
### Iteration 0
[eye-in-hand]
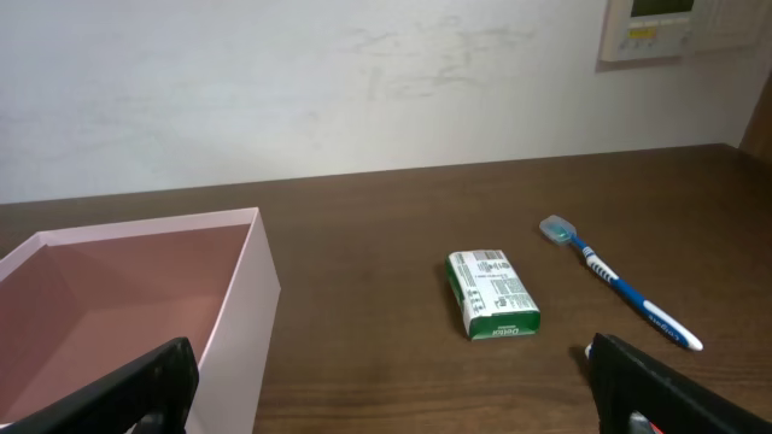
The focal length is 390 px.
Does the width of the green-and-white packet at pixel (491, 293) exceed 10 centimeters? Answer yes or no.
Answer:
No

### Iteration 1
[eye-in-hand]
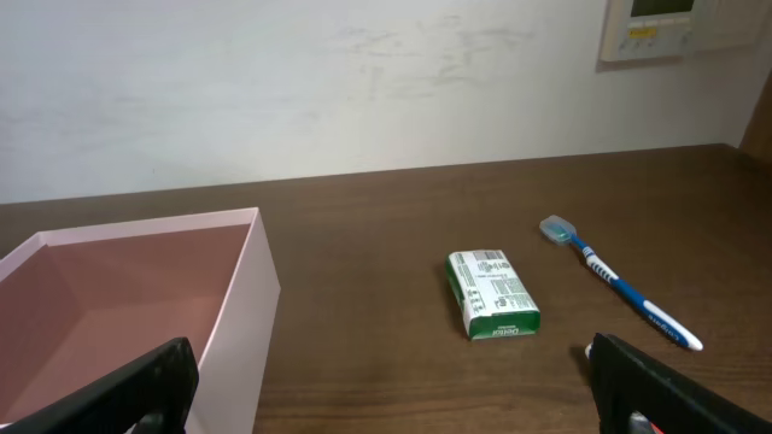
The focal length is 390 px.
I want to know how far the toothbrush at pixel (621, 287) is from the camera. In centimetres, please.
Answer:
33.9 centimeters
